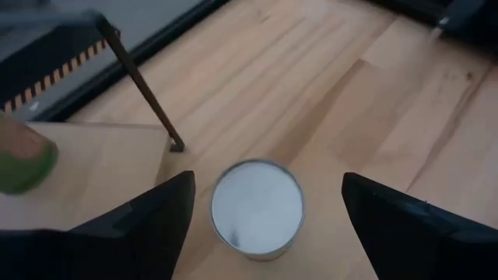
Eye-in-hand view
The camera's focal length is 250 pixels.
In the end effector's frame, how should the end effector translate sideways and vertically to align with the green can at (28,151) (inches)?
left 8.7 inches, down 1.3 inches
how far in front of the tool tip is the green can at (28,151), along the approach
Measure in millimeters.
122 millimeters
